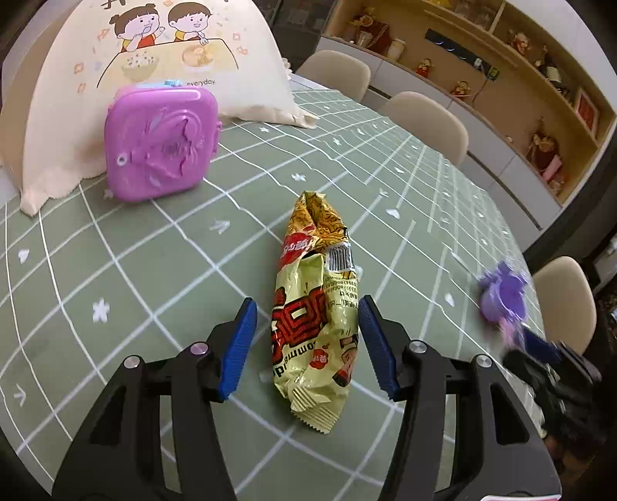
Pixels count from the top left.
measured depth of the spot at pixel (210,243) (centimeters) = 14.9
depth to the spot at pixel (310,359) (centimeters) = 10.7
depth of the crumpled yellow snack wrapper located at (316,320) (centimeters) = 11.5
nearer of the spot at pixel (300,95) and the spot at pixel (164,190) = spot at pixel (164,190)
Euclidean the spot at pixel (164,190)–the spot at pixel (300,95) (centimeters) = 40.1
